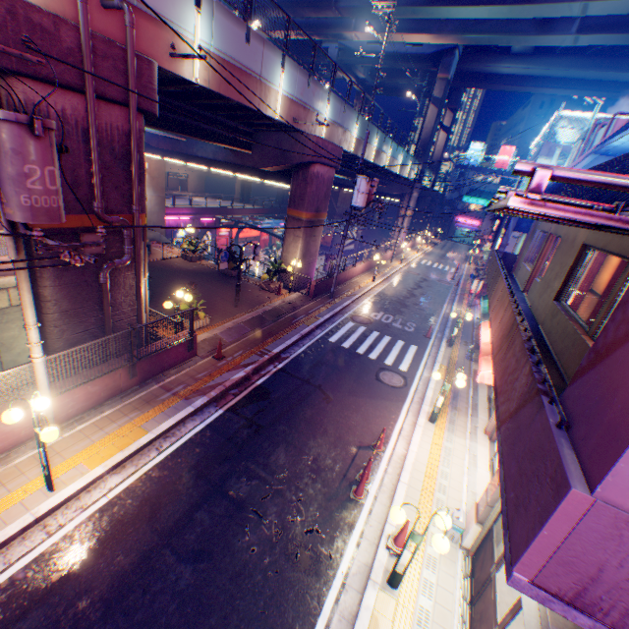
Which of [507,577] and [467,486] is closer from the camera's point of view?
[507,577]

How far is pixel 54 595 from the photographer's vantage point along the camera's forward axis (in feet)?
17.9

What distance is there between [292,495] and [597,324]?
7.74m

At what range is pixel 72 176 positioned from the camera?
791 centimetres

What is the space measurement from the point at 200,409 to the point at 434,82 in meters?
49.9

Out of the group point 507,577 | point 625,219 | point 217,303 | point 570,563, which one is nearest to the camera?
point 625,219

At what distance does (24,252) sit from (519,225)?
64.5ft

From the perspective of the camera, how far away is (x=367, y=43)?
42.5 meters

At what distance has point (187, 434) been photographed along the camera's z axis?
29.7ft

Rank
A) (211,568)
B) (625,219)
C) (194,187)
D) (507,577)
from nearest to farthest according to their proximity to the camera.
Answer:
(625,219), (507,577), (211,568), (194,187)

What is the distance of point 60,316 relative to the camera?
885 cm

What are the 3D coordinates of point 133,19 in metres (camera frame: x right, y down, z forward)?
(-4.43, -7.22, 7.68)

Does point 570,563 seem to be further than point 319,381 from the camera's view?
No

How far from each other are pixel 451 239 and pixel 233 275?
67.0 m

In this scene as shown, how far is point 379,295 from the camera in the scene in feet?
80.9

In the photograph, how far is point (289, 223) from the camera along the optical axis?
20109 mm

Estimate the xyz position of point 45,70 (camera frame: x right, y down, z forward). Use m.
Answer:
(-5.79, -5.26, 6.77)

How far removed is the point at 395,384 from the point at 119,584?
1064 centimetres

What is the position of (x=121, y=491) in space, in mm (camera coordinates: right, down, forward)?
(-4459, 4096, 7262)

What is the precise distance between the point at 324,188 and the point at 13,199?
1730 cm

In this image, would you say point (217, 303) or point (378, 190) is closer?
point (217, 303)

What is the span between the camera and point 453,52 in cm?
3894

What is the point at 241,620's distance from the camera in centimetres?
561
